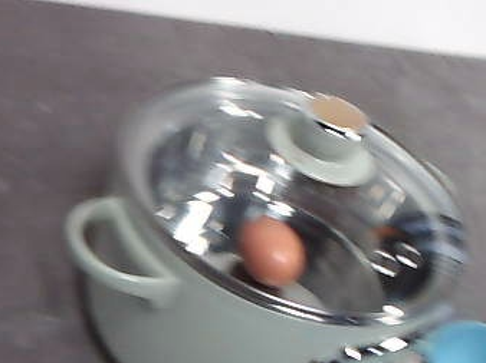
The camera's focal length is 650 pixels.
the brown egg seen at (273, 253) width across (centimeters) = 4.4
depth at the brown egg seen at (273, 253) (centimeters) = 45.2
